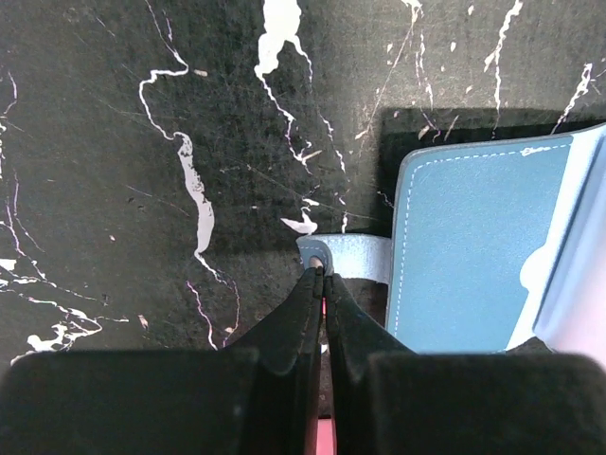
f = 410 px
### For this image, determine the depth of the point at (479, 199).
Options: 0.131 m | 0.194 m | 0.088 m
0.131 m

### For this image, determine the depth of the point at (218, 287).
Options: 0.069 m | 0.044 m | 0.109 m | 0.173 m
0.173 m

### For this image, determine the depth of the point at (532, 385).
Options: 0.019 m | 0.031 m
0.031 m

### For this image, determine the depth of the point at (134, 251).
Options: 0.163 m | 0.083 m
0.163 m

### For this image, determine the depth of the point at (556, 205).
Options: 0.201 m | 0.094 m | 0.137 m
0.137 m

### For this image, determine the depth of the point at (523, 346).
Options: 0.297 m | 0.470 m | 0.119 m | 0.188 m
0.188 m

